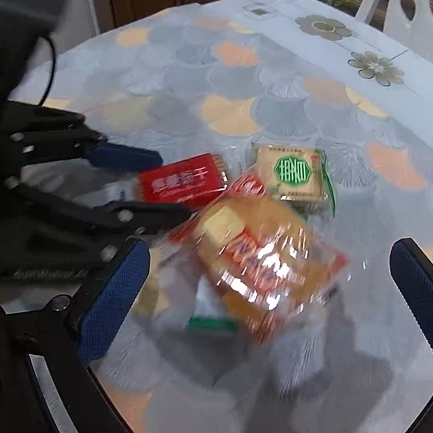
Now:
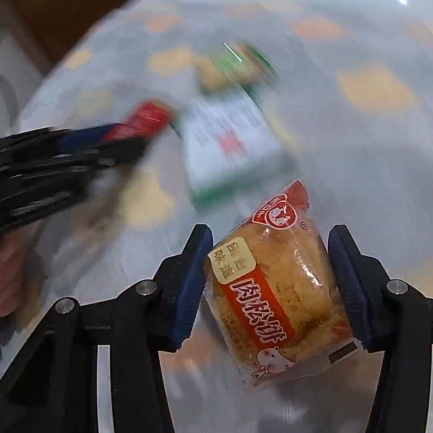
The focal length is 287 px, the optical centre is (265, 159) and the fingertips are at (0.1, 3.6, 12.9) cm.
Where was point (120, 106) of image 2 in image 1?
[152, 136]
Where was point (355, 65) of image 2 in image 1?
[412, 232]
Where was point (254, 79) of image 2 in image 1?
[311, 206]
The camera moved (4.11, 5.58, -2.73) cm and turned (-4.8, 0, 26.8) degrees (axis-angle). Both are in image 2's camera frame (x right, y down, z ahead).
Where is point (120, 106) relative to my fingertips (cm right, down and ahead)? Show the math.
Match in image 1: (152, 136)
Lens distortion: too large to triangulate
Depth ≈ 23.8 cm
Right of the camera ≈ -13.3 cm
Down from the camera ≈ -4.9 cm
Offset = (right, down, depth) − fingertips = (-13.3, -4.9, 23.8) − (0.1, 3.6, 12.9) = (-13.4, -8.5, 10.9) cm
Between the fingers? no
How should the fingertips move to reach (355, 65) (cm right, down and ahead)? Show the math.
Match in image 1: (412, 232)
Lens distortion: too large to triangulate
Depth ≈ 20.6 cm
Right of the camera ≈ 7.0 cm
Down from the camera ≈ -7.3 cm
Offset = (right, down, depth) − fingertips = (7.0, -7.3, 20.6) − (0.1, 3.6, 12.9) = (6.9, -10.9, 7.7) cm
Between the fingers? no
